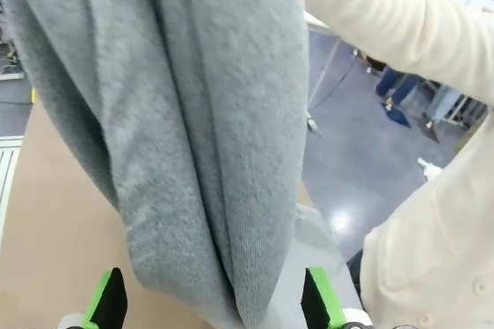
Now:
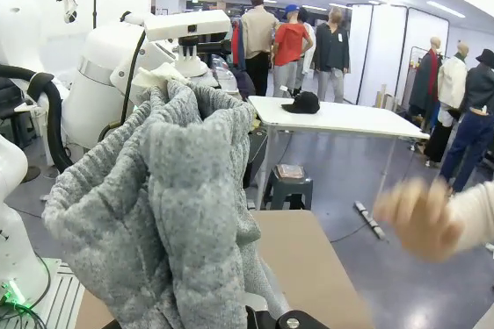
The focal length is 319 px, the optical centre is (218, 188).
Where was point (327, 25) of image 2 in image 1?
out of view
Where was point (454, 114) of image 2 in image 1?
hidden
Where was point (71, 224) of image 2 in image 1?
moved
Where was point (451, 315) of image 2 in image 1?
[377, 217]
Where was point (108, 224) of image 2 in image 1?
moved
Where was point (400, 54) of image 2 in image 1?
out of view
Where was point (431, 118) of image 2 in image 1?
hidden
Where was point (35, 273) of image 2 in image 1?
out of view
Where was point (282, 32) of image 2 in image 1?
out of view
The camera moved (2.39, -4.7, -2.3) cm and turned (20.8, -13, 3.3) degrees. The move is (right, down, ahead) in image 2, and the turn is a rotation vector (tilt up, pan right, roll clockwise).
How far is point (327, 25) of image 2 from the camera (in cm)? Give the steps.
In image 1: out of view, so can't triangulate
Depth by eye ≈ 380.3 cm
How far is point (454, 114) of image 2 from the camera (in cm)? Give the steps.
In image 1: hidden, so can't triangulate
Depth by eye ≈ 298.5 cm
